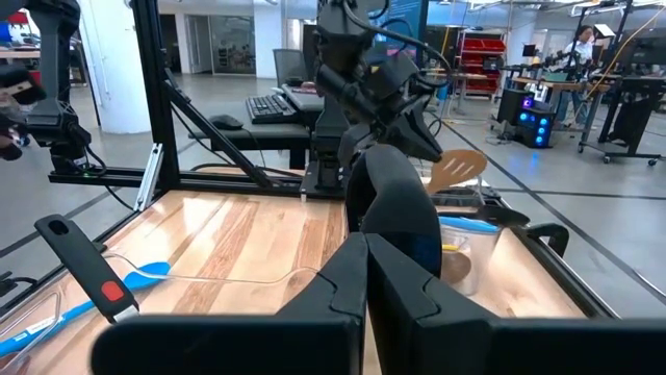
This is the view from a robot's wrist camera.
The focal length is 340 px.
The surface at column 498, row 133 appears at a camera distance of 201.2 inches.
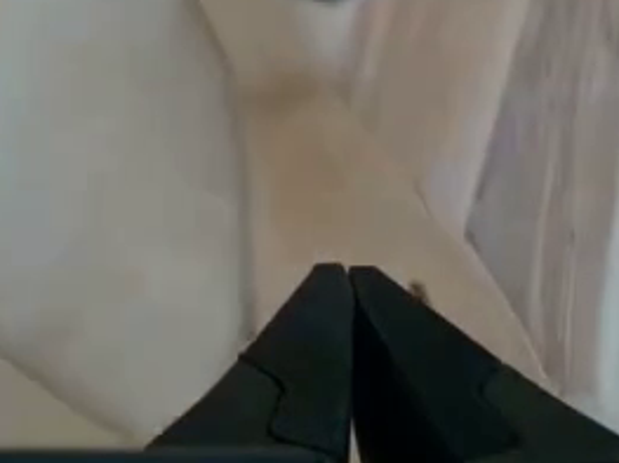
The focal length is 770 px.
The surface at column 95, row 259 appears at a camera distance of 6.8 inches.
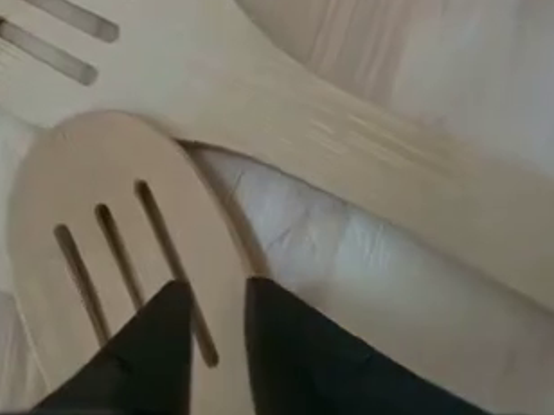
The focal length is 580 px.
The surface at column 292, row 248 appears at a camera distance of 5.1 inches.
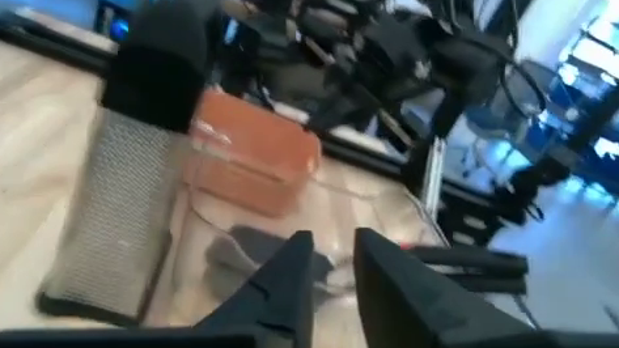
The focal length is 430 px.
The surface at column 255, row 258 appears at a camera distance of 16.8 inches.
